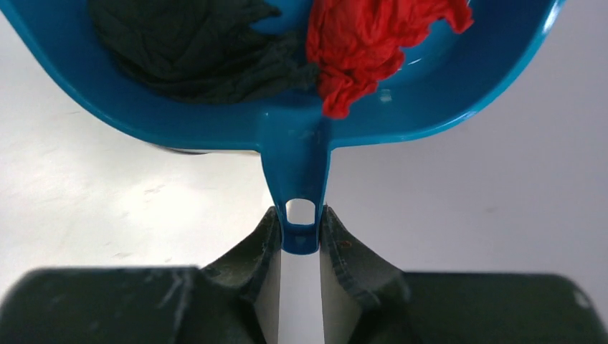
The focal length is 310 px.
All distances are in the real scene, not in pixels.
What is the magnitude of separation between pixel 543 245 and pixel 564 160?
0.08 meters

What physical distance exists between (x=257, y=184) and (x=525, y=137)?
37.8 centimetres

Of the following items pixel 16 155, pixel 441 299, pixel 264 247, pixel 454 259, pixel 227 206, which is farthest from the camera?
pixel 227 206

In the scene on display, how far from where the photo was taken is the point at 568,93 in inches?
10.55

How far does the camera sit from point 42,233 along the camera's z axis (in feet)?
1.24

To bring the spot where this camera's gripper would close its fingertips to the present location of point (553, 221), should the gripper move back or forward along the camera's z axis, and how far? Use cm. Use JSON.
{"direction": "forward", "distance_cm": 12.4}

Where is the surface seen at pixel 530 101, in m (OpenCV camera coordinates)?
(0.214, -0.066, 0.284)

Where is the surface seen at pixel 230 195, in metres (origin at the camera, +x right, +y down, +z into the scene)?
(-0.115, 0.038, 0.505)

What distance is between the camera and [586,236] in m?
0.26

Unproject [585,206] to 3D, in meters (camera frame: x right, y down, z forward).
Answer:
(0.247, 0.030, 0.263)

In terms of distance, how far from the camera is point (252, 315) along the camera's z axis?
0.07 m

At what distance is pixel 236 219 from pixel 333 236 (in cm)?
42.9

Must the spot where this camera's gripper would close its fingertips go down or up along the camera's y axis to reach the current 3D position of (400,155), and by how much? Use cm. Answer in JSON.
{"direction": "up", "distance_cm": 3.8}

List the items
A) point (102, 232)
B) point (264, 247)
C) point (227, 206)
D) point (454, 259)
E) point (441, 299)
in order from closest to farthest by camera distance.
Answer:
point (441, 299) < point (264, 247) < point (454, 259) < point (102, 232) < point (227, 206)

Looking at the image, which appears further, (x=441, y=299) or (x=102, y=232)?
(x=102, y=232)

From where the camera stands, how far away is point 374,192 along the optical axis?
0.42 m

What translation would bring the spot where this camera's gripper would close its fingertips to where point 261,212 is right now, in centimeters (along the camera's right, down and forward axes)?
(-6.8, 5.2, 38.7)

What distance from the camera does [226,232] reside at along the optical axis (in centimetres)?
50.8

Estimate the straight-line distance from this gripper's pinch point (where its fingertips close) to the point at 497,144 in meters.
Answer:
0.26

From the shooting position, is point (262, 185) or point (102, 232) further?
point (262, 185)

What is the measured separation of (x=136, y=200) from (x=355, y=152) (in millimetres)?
315

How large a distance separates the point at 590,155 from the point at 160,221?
0.50 m

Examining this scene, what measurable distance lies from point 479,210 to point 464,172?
0.139 feet

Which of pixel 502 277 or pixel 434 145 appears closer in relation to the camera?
pixel 502 277

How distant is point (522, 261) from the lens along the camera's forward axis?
285 mm

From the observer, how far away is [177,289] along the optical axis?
37mm

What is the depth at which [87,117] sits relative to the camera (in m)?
0.39
